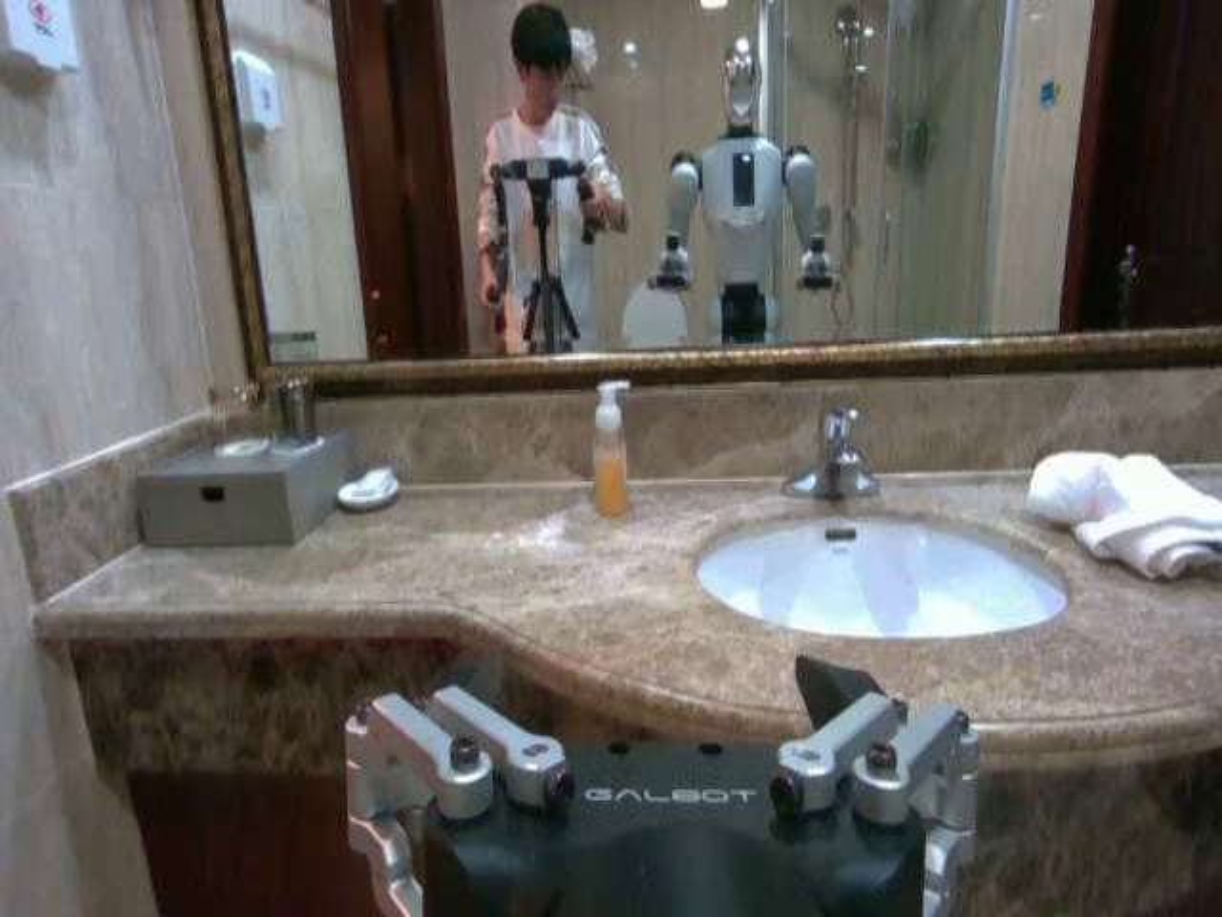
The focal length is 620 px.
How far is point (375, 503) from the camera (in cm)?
100.8
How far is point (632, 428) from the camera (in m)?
1.045
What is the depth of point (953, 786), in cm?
14.2
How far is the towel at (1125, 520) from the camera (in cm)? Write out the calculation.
True size ≈ 13.4 cm
Edge pixels: (1109, 559), (1152, 457)
Apparent size = sqrt((1152 - 1109)^2 + (559 - 457)^2) = 111 px
Depth = focal length * true size / apparent size = 620 * 13.4 / 111 = 74.8 cm
